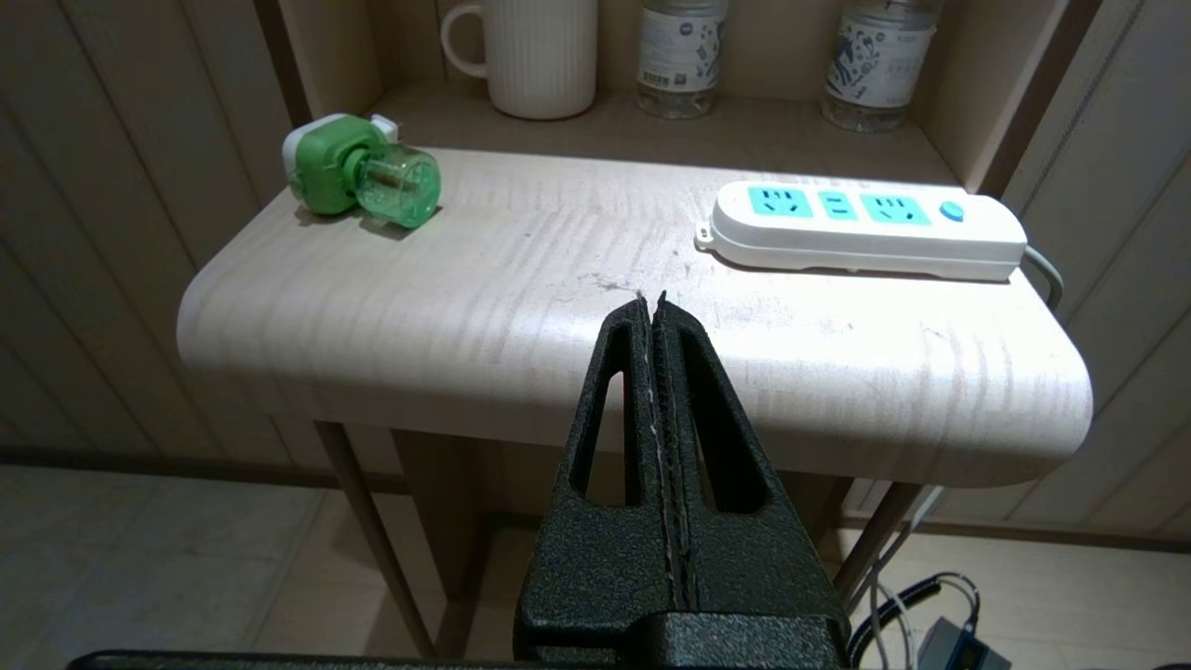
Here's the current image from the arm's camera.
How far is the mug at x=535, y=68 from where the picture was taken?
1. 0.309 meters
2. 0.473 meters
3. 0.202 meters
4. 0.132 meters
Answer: 2
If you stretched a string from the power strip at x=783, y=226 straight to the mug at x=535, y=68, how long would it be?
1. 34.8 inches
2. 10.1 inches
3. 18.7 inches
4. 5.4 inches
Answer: 2
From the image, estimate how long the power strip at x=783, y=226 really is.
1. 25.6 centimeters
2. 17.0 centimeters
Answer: 2
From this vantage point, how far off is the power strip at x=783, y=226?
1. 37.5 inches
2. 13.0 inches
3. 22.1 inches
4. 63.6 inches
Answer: 2
